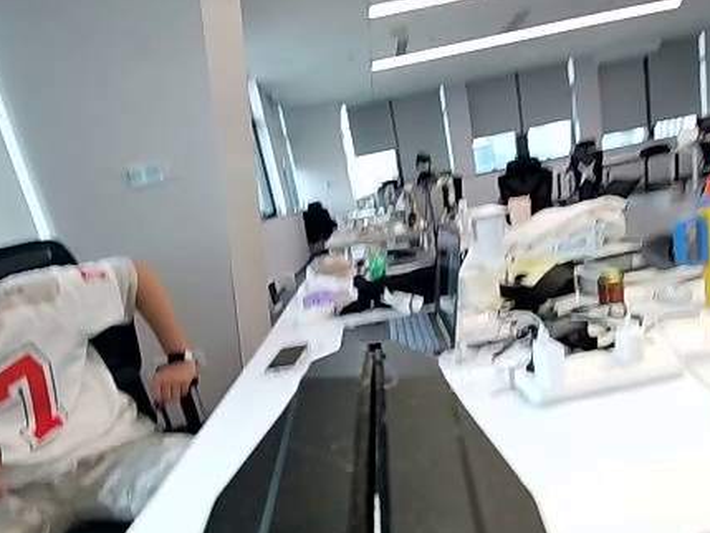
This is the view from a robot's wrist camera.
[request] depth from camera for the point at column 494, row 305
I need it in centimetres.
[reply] About 124.2 centimetres.
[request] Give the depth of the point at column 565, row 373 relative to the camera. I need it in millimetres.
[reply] About 709 millimetres.
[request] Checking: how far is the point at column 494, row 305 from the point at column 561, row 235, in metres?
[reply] About 0.544 metres.
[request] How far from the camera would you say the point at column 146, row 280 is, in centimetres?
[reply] About 136.6 centimetres.
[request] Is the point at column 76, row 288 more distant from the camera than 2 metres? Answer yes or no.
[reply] No.
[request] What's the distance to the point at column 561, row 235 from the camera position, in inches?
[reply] About 64.3 inches.
